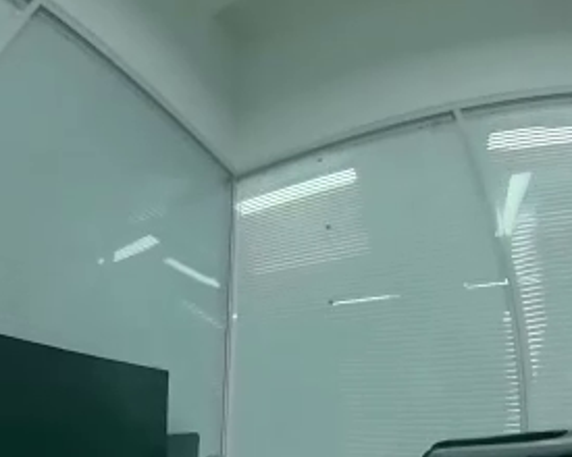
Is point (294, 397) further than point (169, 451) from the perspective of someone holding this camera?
Yes

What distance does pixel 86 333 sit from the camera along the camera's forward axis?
73.9cm

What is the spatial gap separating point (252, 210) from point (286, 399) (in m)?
0.981

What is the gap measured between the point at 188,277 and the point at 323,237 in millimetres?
624

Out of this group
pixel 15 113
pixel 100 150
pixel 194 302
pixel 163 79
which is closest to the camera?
pixel 15 113

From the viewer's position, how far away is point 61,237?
768 millimetres

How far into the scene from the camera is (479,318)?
104.3 cm

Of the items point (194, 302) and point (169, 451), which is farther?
point (194, 302)

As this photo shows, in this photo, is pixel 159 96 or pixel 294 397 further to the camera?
pixel 159 96

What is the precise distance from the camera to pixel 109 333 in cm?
81.3

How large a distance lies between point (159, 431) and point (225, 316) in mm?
718

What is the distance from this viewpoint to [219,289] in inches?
56.01

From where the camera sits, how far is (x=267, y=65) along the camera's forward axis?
7.519 feet

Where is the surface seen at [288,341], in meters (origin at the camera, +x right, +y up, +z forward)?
(0.018, -0.472, 1.271)

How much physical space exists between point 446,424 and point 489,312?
425 millimetres

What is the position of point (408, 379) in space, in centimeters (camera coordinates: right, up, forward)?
(46.0, -51.1, 102.5)

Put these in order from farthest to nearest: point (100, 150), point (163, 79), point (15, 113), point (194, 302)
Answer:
point (163, 79) > point (194, 302) > point (100, 150) > point (15, 113)

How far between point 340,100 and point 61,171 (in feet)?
4.875

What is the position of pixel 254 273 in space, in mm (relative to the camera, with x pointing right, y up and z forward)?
(-148, -211, 1508)

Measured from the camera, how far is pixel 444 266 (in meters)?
1.186

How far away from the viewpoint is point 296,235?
1.515 meters

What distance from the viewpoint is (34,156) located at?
2.495ft

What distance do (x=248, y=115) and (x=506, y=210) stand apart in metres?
1.548
